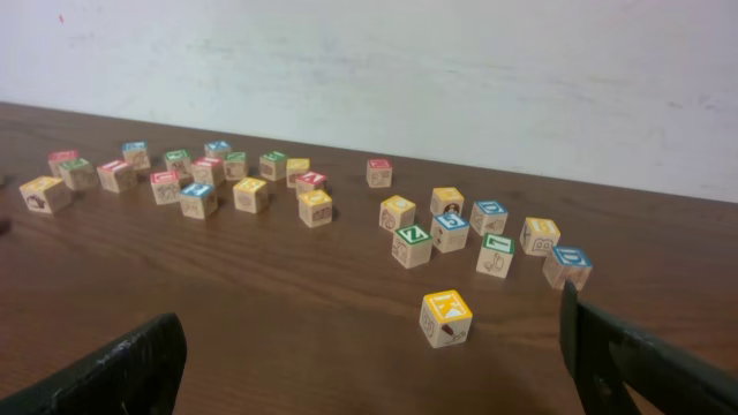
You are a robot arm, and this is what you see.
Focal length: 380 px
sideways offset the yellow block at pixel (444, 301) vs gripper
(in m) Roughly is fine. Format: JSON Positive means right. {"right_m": 0.06}
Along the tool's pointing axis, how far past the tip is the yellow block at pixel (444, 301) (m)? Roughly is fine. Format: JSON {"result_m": 0.17}
